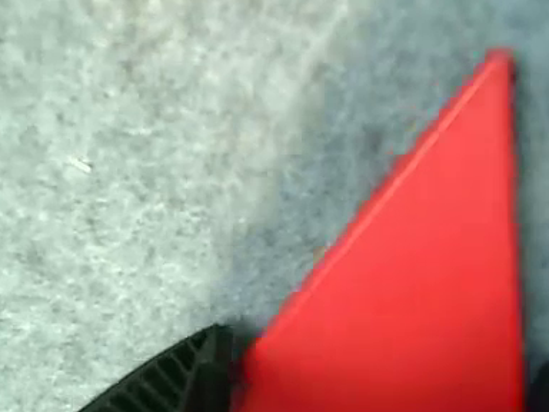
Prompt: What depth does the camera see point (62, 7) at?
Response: 0.116 m

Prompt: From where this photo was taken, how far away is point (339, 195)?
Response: 0.113 m

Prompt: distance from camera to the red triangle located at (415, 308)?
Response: 0.110 m

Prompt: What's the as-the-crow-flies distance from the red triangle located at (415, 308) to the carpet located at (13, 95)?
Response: 0.084 m

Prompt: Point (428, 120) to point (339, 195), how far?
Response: 0.020 m

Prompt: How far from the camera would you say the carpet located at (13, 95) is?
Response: 0.123 m

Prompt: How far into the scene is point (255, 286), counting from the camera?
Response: 0.122 m

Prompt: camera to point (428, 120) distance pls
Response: 0.106 m

